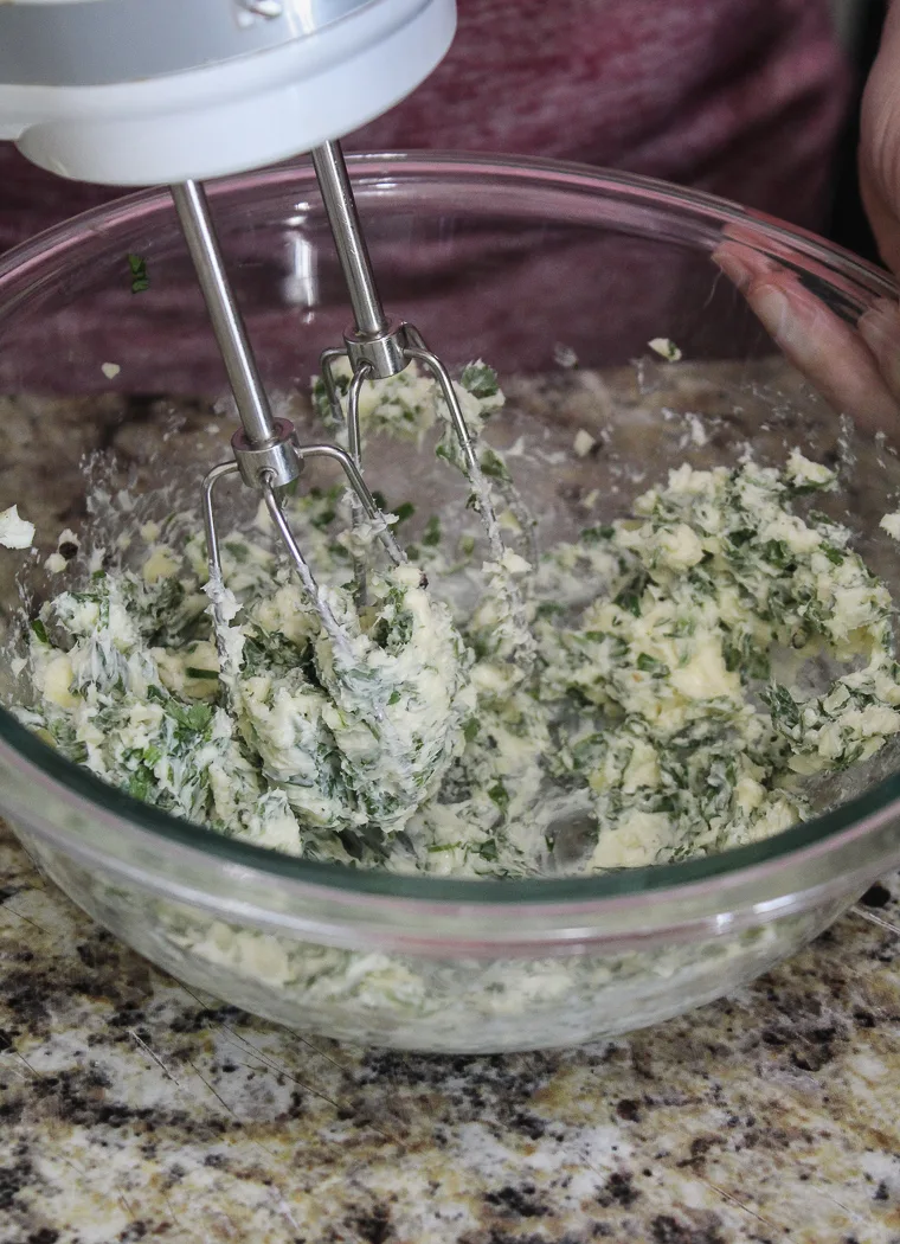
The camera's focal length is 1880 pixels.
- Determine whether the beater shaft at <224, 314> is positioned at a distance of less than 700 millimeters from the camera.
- yes
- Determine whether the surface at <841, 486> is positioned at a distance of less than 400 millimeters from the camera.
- no
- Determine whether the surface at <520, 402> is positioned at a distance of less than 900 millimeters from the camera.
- yes
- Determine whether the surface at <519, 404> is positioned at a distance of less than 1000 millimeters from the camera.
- yes
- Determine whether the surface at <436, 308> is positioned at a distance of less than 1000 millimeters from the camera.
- yes
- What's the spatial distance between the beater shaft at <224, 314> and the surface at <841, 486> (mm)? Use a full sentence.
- From the beater shaft at <224, 314> to the surface at <841, 486> it is 247 millimeters.
